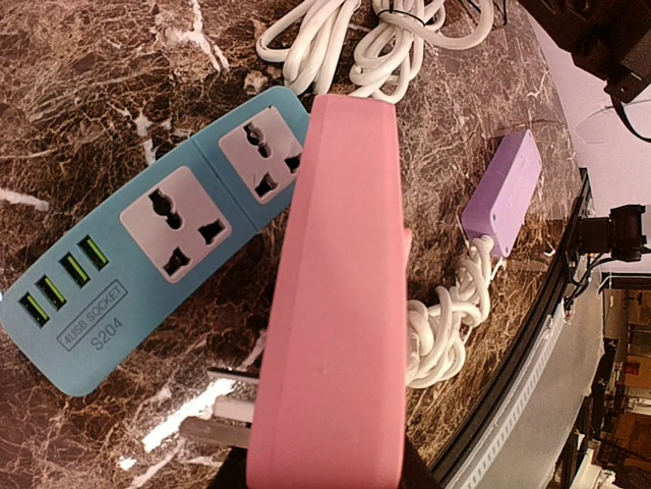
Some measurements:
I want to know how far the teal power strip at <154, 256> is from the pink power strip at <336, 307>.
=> approx. 79 millimeters
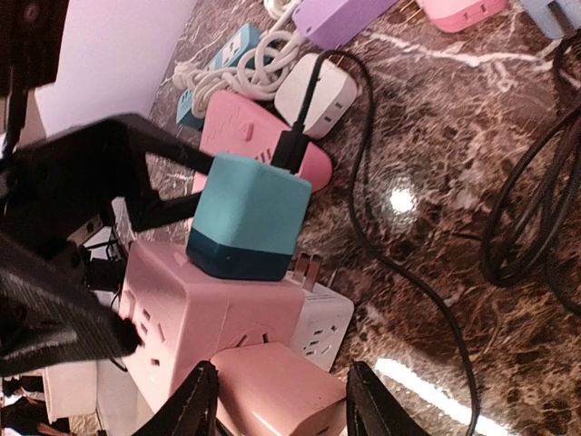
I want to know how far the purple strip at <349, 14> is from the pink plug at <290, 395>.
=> approx. 238 millimeters
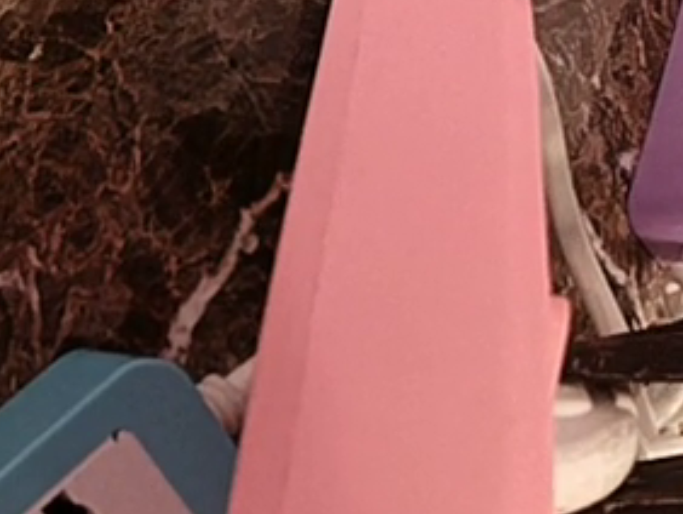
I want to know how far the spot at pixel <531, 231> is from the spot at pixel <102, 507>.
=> approx. 74 millimeters
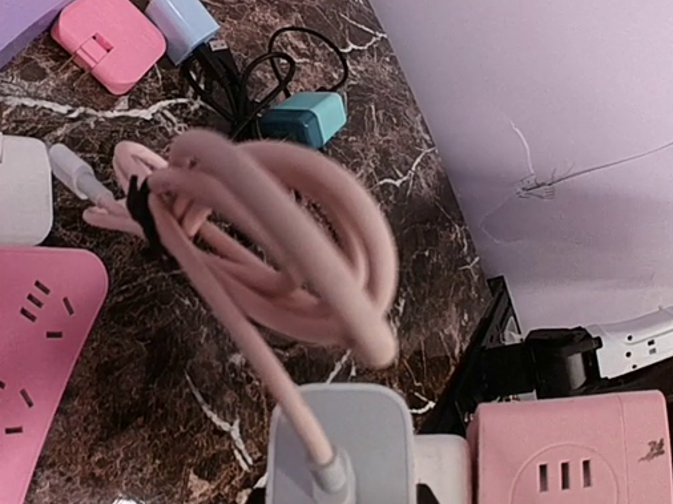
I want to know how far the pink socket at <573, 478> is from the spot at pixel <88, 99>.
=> approx. 280 millimeters
